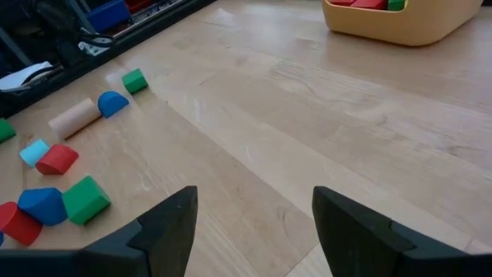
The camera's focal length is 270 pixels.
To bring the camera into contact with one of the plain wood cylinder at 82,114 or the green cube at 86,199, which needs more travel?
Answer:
the plain wood cylinder
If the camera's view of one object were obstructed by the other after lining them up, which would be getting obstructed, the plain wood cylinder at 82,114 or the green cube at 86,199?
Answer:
the plain wood cylinder
